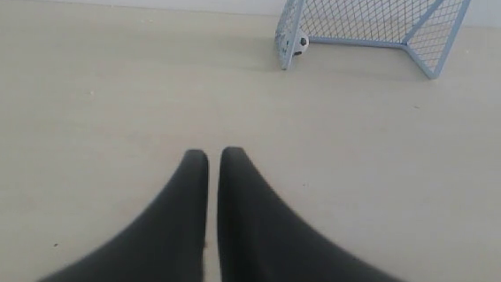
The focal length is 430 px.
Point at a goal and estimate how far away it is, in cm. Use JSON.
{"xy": [411, 15], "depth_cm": 62.4}
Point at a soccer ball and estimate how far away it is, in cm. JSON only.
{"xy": [301, 45], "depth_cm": 57.2}
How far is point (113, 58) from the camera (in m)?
0.555
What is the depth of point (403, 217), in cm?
36.4
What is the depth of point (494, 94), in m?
0.548
